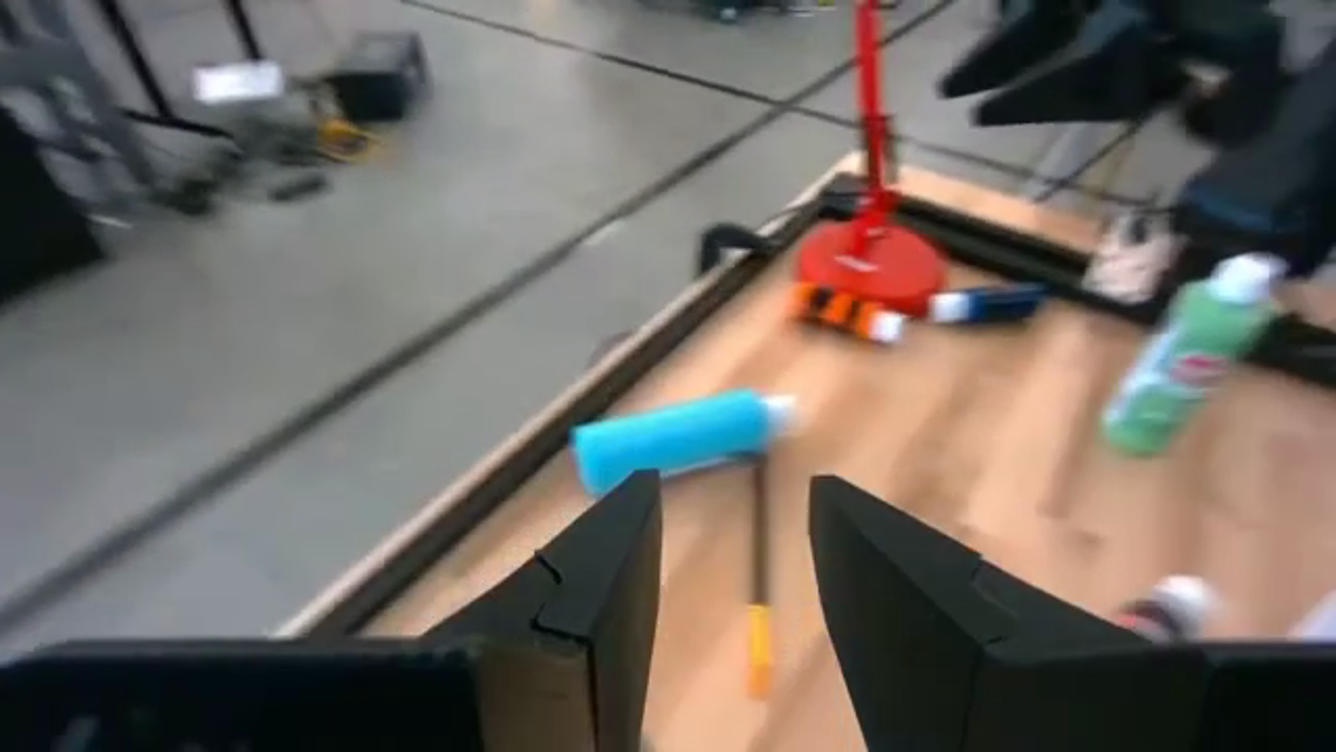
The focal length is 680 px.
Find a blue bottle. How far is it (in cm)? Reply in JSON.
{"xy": [683, 437], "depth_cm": 48.0}
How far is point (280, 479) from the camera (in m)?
1.535
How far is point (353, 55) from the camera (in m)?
2.825
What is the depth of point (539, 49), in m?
3.492
